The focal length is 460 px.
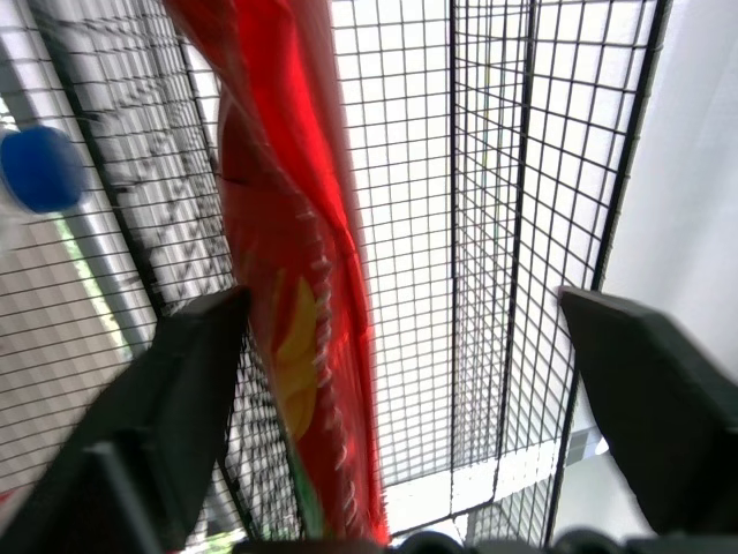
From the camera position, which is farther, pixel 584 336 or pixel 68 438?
pixel 584 336

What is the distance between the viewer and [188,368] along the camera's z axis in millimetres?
72

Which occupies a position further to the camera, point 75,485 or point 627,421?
point 627,421

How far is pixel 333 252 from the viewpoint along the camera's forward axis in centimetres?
8.6

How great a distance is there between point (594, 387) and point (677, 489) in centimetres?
2.6

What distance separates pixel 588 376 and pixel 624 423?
0.047 ft

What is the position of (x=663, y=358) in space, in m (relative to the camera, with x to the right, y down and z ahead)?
(0.047, 0.013, 0.072)

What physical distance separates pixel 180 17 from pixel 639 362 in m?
0.093

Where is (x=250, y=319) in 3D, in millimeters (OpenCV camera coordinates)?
(-25, 9, 99)

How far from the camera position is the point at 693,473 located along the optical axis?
66 mm

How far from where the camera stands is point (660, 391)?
72 millimetres

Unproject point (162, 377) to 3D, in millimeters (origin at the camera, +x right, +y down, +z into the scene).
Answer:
(-31, 15, 68)

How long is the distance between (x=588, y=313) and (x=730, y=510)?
1.63 inches

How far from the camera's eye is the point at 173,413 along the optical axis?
2.62 inches

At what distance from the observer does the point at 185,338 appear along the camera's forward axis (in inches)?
3.01

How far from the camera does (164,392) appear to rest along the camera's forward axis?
6.6 centimetres

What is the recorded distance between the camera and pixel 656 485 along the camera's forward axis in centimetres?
7.4

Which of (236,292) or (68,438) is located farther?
(236,292)

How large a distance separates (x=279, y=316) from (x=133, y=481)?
40mm

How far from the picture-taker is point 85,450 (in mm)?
56
